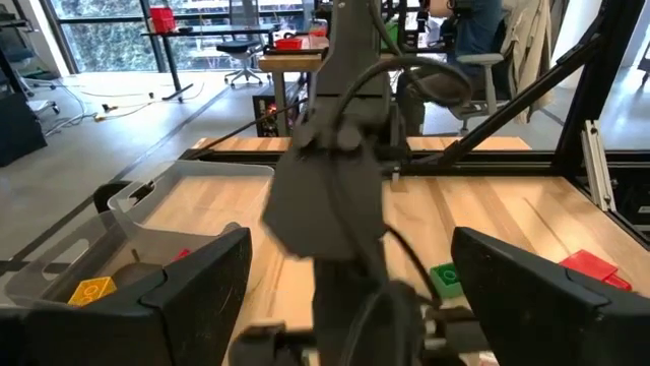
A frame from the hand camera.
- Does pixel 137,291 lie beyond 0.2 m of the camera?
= No
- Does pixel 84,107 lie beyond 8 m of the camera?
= No
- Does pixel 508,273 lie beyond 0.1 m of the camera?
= No
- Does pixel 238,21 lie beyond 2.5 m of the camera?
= Yes
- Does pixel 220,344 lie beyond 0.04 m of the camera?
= Yes
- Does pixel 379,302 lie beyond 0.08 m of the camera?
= Yes
